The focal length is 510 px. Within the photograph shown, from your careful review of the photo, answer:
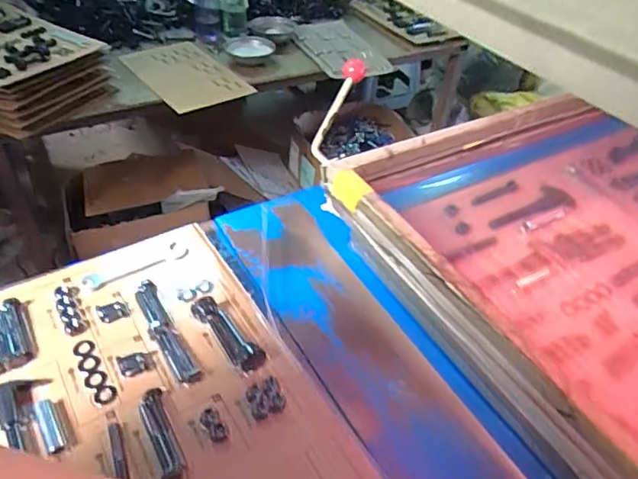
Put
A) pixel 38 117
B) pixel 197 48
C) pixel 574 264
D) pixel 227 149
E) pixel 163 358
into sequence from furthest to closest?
1. pixel 227 149
2. pixel 197 48
3. pixel 38 117
4. pixel 574 264
5. pixel 163 358

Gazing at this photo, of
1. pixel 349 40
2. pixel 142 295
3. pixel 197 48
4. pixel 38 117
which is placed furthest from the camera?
pixel 349 40

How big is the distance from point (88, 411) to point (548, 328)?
480 millimetres

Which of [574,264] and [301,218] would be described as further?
[301,218]

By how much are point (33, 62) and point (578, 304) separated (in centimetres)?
123.7

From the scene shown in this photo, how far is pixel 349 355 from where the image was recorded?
56.5cm

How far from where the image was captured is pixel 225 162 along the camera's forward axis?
6.866ft

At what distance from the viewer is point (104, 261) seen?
23.72 inches

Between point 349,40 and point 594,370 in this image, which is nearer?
point 594,370

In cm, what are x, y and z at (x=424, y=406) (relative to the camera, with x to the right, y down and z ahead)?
(11.0, 17.3, 52.9)

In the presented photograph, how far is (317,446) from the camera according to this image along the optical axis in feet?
1.488

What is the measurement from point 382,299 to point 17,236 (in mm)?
1367

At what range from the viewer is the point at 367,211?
56.3 centimetres

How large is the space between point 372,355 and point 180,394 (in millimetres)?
211

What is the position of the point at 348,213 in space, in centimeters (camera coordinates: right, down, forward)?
(3.5, -3.0, 60.5)

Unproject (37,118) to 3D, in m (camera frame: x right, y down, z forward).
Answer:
(-0.652, -0.281, 1.183)

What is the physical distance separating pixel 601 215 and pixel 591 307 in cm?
19.1

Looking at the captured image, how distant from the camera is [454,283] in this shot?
0.479 metres

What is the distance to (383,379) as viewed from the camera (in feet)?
1.797

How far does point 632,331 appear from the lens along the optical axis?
565 millimetres

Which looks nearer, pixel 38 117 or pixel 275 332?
pixel 275 332

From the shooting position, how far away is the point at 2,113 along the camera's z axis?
1.166 metres

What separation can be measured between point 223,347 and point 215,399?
5.7 cm
